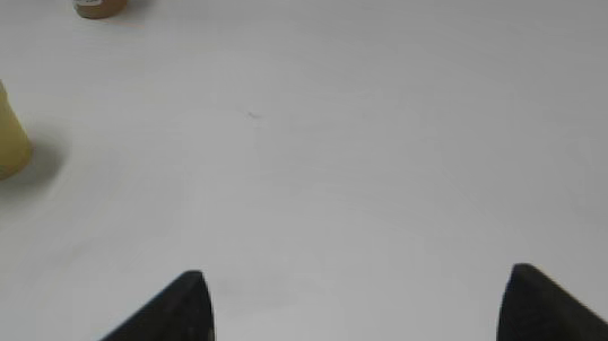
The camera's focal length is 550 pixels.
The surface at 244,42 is 0 millimetres above the table.
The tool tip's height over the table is 205 millimetres.
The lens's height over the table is 317 millimetres.
